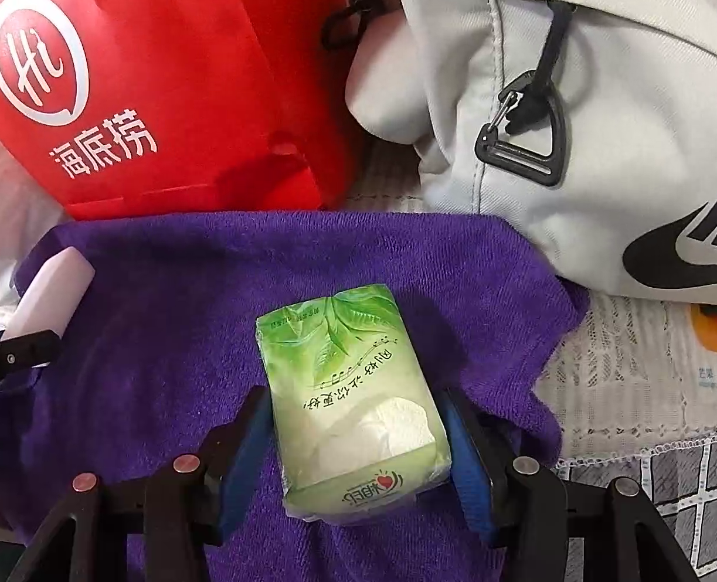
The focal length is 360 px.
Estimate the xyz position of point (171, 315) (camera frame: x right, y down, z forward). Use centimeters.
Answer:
(-10.4, 1.3, 18.2)

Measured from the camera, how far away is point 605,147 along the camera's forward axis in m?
0.091

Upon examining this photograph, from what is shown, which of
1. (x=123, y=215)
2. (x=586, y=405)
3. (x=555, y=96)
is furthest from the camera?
(x=123, y=215)

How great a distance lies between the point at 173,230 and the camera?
17.7cm

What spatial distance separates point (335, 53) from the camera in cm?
15.4

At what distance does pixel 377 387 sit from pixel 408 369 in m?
0.011

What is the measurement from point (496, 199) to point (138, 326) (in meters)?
0.199

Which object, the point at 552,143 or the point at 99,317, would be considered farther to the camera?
the point at 99,317

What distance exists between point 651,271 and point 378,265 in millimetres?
119

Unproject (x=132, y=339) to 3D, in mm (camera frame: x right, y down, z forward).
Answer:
(-132, 27, 181)

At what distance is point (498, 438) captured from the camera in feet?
0.272

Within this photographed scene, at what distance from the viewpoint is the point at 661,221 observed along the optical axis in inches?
3.73

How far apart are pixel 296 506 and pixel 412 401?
0.047m

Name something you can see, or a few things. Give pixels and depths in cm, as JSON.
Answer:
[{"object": "grey Nike bag", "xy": [612, 109], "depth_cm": 8.3}, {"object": "foam block", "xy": [53, 296], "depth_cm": 16.9}, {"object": "green tissue pack", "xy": [354, 396], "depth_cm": 10.7}]

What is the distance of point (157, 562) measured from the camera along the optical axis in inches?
1.59

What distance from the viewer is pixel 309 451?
98 mm

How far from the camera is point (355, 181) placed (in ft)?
0.681

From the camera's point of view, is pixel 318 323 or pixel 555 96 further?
pixel 318 323
